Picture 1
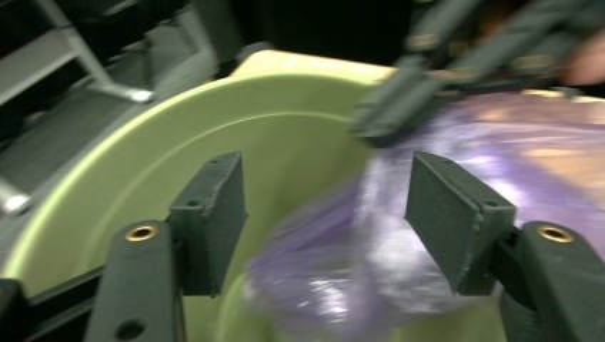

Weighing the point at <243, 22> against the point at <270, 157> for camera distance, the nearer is the point at <270, 157>.
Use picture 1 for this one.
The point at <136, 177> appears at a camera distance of 197 mm.
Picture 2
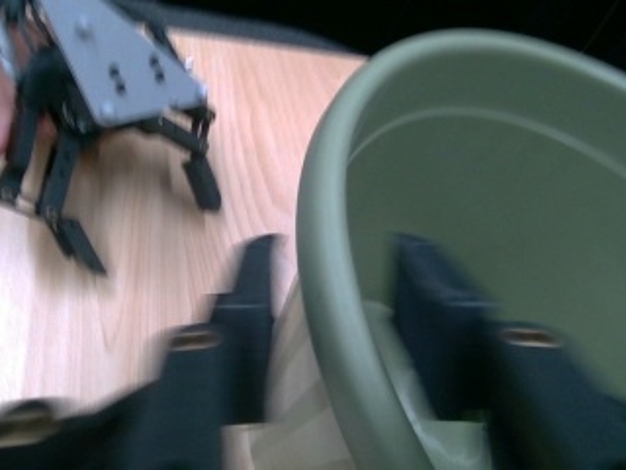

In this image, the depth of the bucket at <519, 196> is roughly 226 mm.
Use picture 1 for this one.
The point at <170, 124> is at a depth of 203 mm.
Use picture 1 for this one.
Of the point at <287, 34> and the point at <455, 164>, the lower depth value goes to the point at <455, 164>.
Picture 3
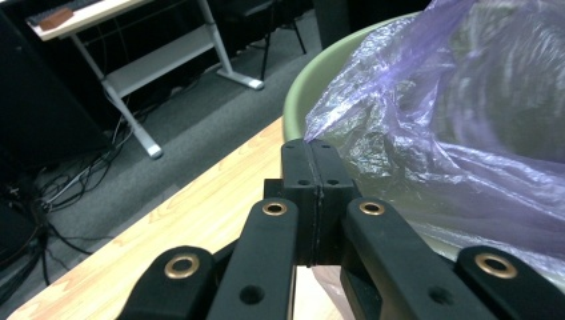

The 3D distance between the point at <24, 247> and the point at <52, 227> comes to 183 mm.
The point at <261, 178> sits 414 mm from the camera.
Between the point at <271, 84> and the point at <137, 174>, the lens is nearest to the point at <137, 174>.
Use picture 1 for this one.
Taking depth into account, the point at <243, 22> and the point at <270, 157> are 1311 mm apart.
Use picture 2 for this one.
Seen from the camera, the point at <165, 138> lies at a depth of 280 mm.
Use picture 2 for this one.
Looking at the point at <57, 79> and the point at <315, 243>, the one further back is the point at <57, 79>.
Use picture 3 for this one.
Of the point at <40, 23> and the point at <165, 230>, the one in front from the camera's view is the point at <165, 230>.
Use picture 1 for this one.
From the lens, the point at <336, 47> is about 1163 mm away.
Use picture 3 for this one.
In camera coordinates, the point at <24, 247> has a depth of 1186 mm.
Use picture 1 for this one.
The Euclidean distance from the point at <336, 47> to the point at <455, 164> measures 1169 mm.
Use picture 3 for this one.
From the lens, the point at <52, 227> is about 1362 mm away.
